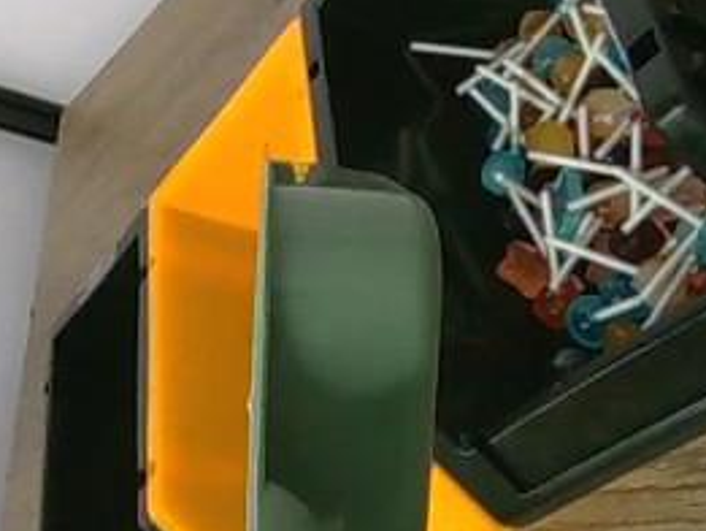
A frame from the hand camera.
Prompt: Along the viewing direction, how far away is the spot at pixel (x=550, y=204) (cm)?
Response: 31.4

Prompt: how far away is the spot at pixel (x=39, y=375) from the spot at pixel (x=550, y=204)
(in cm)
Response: 56.1

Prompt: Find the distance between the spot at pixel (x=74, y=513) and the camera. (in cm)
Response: 47.1

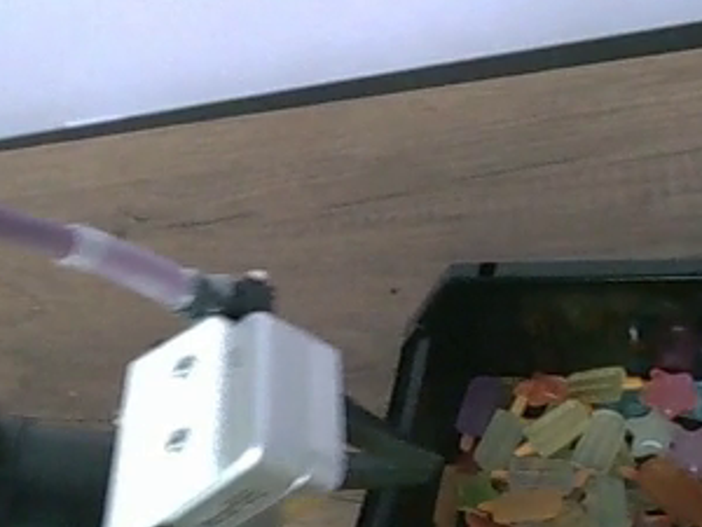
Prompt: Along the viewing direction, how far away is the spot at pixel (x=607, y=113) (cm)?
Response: 48.5

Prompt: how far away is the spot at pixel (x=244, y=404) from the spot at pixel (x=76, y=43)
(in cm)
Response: 52.5

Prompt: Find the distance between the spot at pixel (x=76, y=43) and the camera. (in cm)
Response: 65.5

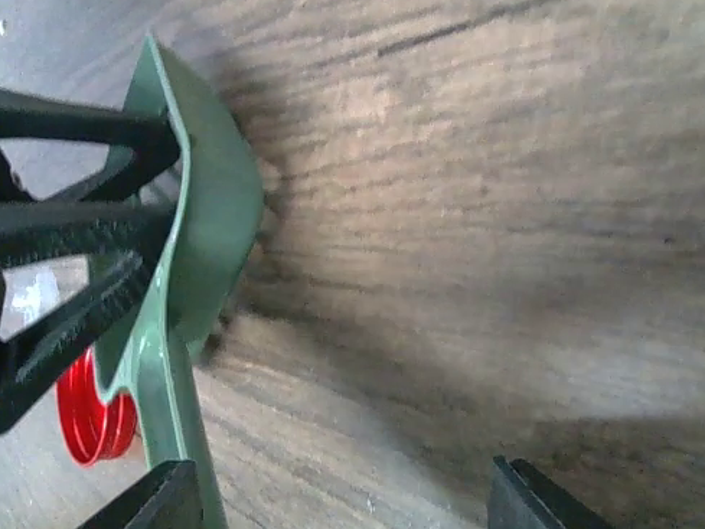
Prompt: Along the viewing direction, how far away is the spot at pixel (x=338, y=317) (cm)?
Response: 13.4

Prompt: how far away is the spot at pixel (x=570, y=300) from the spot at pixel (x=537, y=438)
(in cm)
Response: 2.4

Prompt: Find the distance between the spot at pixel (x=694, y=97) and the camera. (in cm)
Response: 8.2

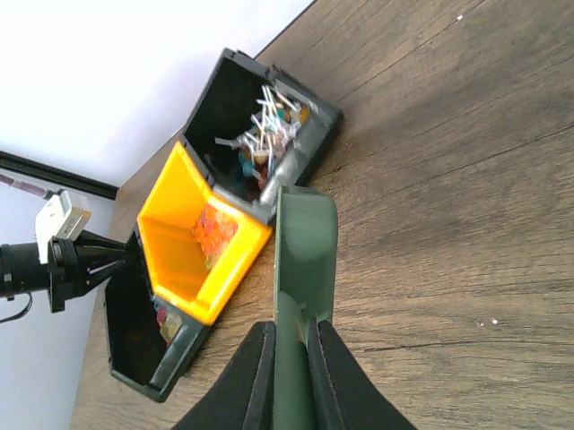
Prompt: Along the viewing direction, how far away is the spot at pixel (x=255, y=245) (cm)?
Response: 33.5

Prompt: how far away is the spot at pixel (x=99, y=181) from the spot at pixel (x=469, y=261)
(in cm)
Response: 89.2

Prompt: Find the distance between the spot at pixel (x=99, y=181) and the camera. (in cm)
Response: 87.9

